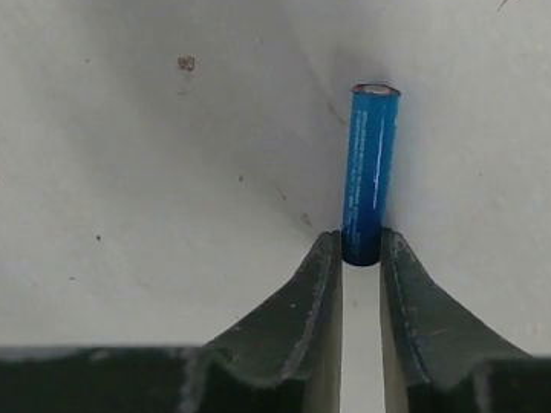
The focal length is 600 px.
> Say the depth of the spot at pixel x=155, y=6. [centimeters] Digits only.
14.0
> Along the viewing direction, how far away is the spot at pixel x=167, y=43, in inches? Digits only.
5.6
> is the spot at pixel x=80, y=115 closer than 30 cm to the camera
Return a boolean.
true
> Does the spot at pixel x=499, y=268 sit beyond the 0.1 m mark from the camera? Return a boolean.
true
